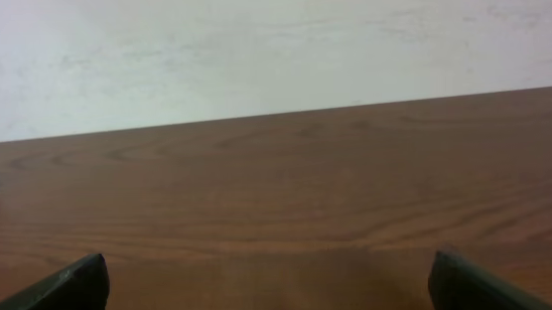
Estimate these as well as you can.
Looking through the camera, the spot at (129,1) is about 20.1 inches away.
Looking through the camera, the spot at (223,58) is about 21.5 inches away.
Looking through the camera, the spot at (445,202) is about 14.2 inches away.
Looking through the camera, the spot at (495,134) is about 18.5 inches away.
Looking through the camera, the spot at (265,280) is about 11.7 inches away.
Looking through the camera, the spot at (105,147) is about 23.0 inches away.
